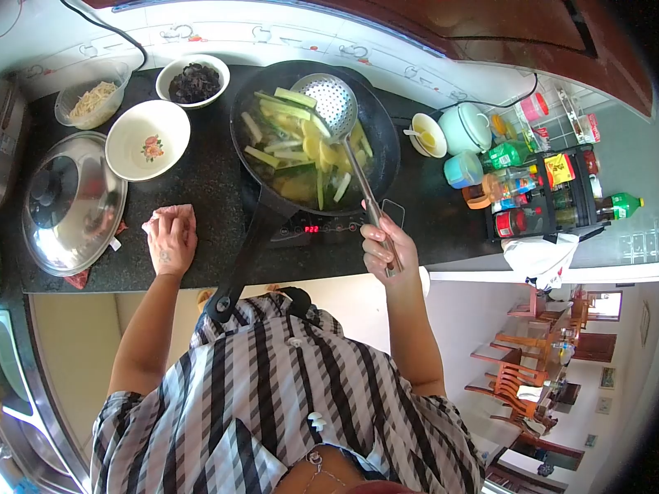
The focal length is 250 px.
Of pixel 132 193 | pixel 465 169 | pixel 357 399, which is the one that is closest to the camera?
pixel 357 399

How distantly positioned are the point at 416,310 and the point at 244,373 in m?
0.275

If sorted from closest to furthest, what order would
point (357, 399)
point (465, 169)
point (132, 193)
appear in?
point (357, 399), point (132, 193), point (465, 169)

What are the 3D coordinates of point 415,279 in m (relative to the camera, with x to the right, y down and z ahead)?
(0.135, 0.051, 0.379)

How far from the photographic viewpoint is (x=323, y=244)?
1.934 ft

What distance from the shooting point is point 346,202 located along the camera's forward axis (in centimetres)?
49.6

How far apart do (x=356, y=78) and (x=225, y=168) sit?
14.30 inches

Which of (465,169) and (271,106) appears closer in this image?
(271,106)

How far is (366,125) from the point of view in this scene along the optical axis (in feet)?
1.780

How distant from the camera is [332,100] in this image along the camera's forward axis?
1.516ft

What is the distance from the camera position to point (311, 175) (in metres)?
0.476

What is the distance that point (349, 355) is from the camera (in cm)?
25.1

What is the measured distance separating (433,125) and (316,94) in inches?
18.78

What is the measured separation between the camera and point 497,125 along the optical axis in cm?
78.8

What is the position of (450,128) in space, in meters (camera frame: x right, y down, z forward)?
(0.434, -0.408, 0.741)

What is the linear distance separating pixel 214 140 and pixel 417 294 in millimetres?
514

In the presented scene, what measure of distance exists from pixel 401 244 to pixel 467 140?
0.648 m

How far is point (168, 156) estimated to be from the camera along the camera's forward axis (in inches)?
17.34

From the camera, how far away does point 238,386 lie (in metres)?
0.183

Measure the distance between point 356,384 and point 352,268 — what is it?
0.395 meters

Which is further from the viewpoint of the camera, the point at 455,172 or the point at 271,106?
the point at 455,172

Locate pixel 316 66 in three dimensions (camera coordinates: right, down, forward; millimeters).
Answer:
(-15, -395, 450)

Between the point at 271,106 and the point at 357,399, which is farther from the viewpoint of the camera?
the point at 271,106
